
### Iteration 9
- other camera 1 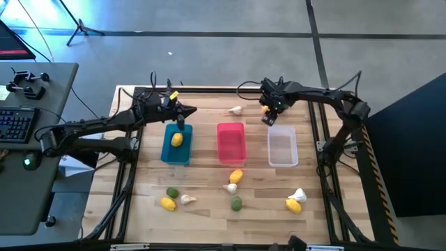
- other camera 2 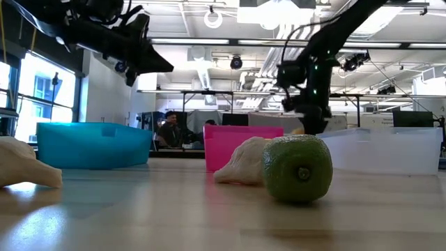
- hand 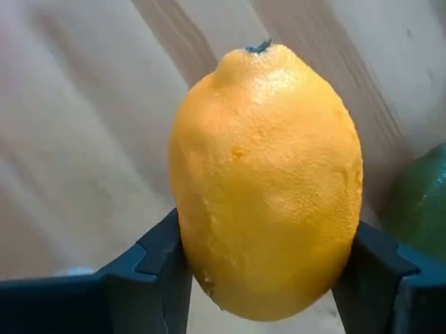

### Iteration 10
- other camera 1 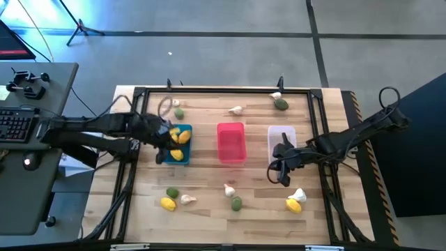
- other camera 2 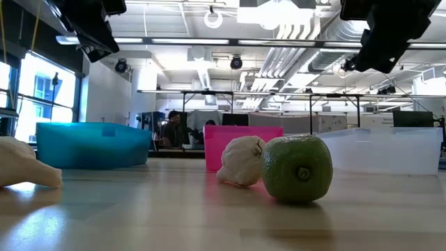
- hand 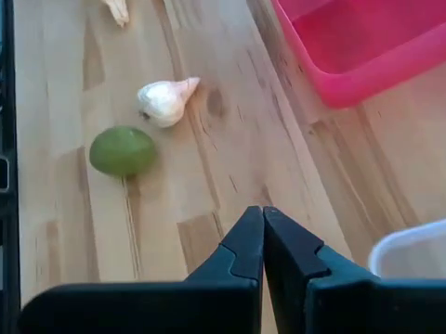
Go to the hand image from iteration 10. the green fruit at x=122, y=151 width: 5.5 centimeters.
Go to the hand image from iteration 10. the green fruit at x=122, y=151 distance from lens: 26.4 centimeters.
